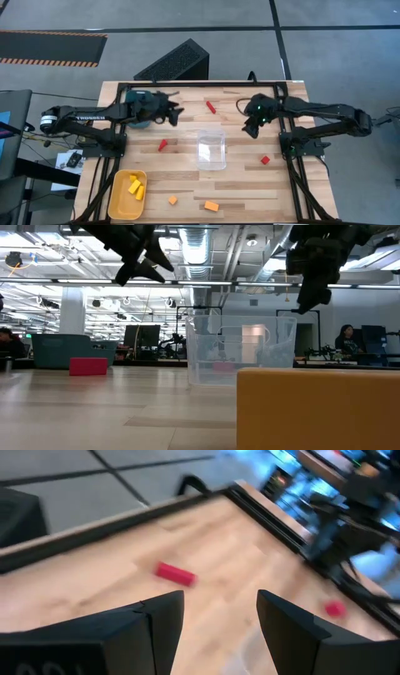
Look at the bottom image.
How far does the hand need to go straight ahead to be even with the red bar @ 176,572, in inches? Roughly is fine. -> 10 inches
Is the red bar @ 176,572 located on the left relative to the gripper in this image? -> Yes
